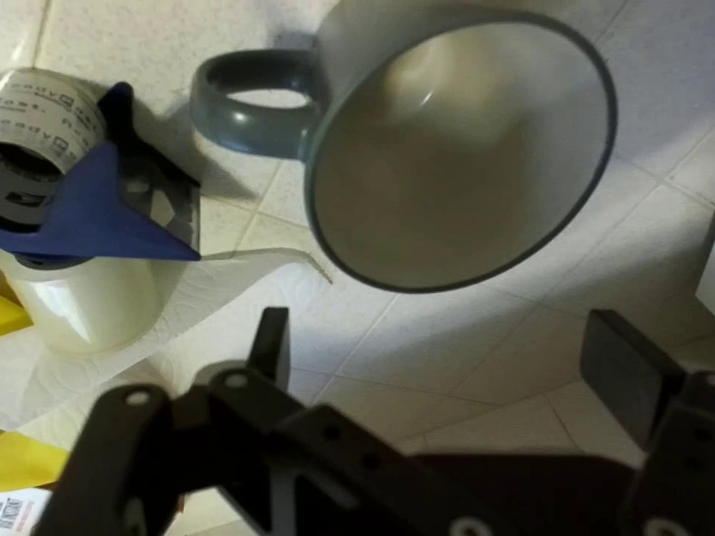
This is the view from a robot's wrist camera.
Input: In terms of depth, which comes first from the camera: pixel (628, 230) or the blue tape dispenser located at (89, 204)? Tell me briefly.
Output: The blue tape dispenser located at (89, 204) is nearer.
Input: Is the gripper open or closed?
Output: The gripper is open.
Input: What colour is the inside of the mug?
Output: Off-white
Input: What's the depth of pixel (523, 27) in this frame? Tell me briefly.
Output: Depth: 150 mm.
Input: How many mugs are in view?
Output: There is one mug in view.
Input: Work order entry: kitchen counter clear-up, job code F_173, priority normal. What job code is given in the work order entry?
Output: The job code is F_173.
